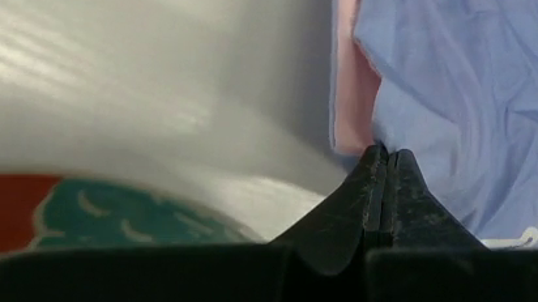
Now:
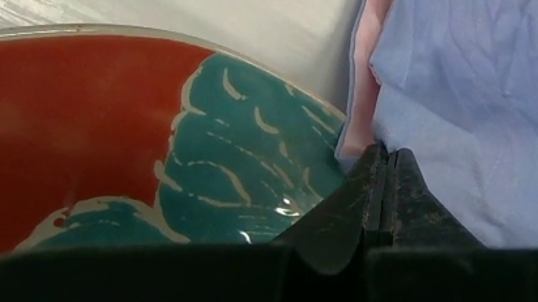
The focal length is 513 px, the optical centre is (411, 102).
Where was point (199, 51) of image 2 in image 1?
[47, 178]
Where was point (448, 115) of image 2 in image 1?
hidden
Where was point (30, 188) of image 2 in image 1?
out of view
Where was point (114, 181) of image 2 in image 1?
moved
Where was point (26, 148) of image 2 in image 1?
out of view
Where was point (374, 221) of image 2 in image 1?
on the gripper
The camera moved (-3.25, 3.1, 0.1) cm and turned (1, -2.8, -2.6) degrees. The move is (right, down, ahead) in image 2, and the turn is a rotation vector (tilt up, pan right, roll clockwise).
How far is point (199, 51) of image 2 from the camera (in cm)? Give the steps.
Match in image 1: (47, 178)
Lens distortion: small
Without the rotation = (47, 178) rotated by (-1, 2.8, 2.6) degrees = (80, 169)
Parallax in x = 80 - 199 = -119 px
Pixels from centre = 80 - 411 = -331 px
Depth = (focal length * move right - pixels from centre * move ahead) / parallax = (513 * (-3.25) - (-331) * 0.1) / (-119) = (-1667.25 - (-33.1)) / (-119) = -1634.15 / (-119) = 13.7 cm
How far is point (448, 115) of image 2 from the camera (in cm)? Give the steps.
Match in image 1: hidden, so can't triangulate
Estimated depth ~ 20.1 cm
